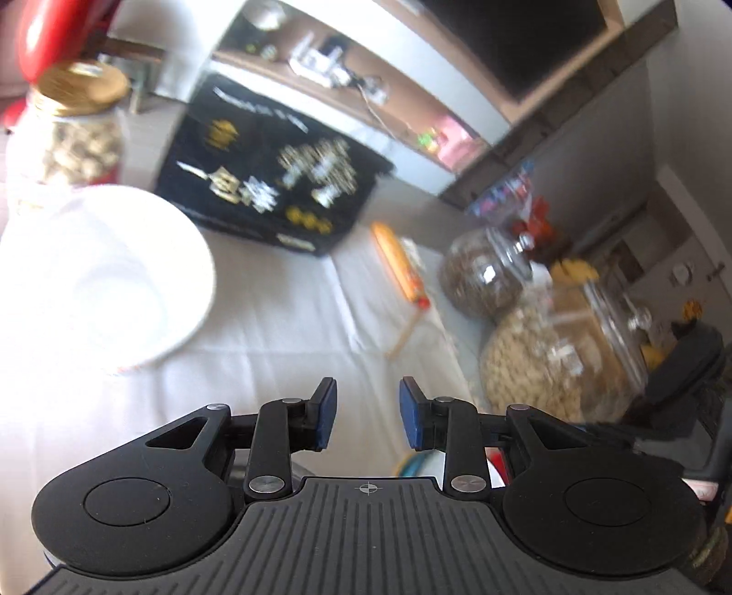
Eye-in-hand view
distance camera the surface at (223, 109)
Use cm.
26.1
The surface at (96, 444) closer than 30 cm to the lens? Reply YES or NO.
YES
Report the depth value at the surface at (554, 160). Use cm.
248.4
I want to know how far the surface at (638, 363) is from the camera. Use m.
0.412
